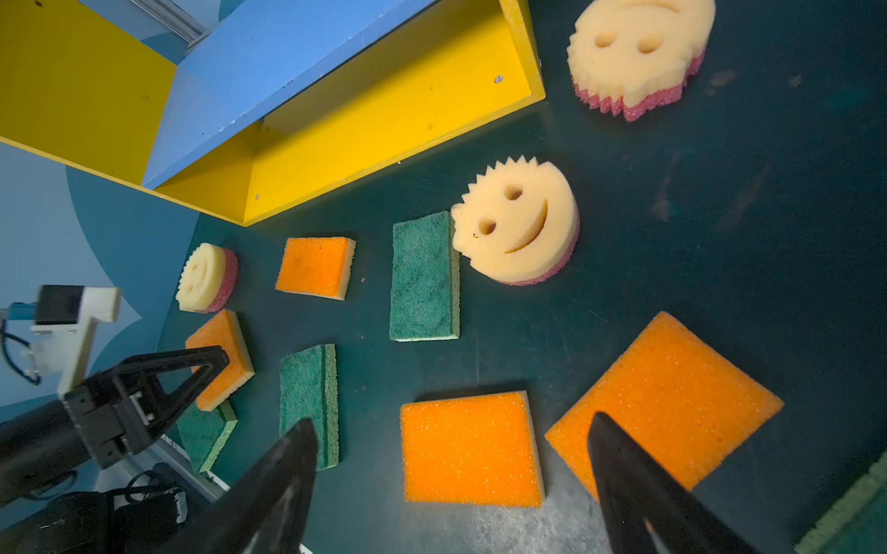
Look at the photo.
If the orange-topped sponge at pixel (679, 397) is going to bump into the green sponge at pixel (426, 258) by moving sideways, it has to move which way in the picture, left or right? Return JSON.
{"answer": "left"}
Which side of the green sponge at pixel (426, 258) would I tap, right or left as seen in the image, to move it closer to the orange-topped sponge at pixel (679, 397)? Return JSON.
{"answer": "left"}
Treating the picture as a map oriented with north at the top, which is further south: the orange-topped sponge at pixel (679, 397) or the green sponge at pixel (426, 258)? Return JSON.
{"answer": "the orange-topped sponge"}
